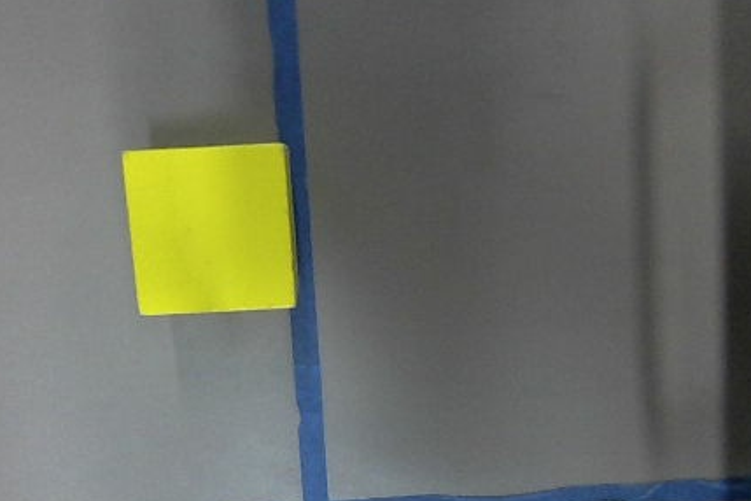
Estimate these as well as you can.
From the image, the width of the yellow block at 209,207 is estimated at 5.0 cm.
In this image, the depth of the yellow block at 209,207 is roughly 24.9 cm.
